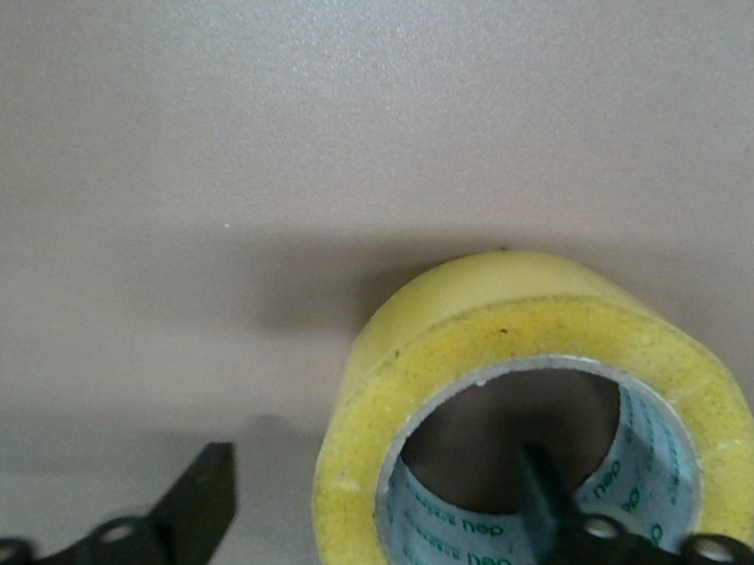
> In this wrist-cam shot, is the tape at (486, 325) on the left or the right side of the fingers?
Right.
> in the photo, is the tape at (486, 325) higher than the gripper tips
Yes.
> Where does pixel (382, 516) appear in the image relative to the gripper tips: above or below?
Below.
